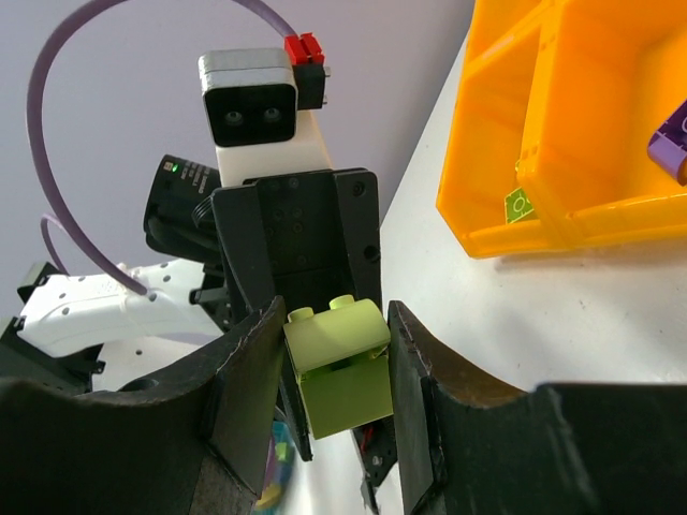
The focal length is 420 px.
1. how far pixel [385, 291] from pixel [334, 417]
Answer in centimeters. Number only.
51.5
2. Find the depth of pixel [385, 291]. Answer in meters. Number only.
0.652
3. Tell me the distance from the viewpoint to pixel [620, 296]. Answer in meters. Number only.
0.287
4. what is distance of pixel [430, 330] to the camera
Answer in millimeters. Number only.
500
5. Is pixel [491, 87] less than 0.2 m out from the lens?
no
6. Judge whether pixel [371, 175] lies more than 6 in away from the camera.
yes
